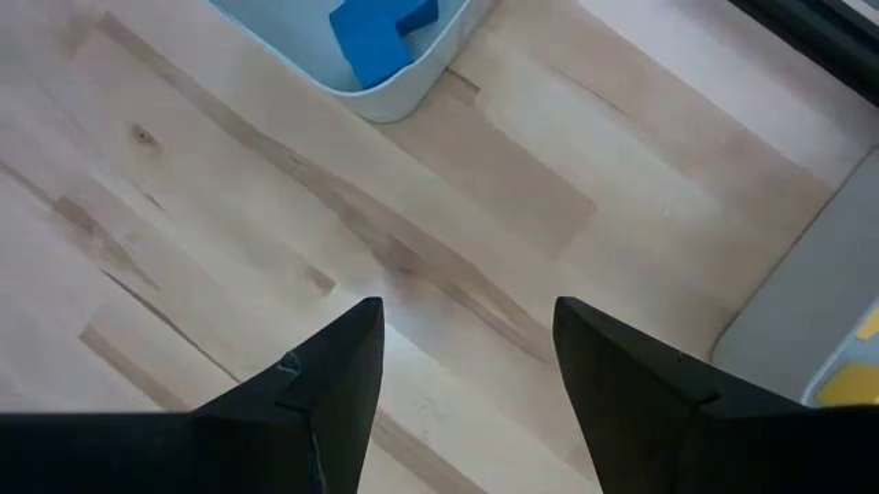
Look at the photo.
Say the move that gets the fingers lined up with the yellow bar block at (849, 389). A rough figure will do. right: 22 centimeters; down: 10 centimeters
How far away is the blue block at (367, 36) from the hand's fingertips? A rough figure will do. about 19 centimeters
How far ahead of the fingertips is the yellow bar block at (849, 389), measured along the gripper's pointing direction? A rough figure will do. about 10 centimeters
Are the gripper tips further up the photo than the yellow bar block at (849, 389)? yes
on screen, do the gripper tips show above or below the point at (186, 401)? above
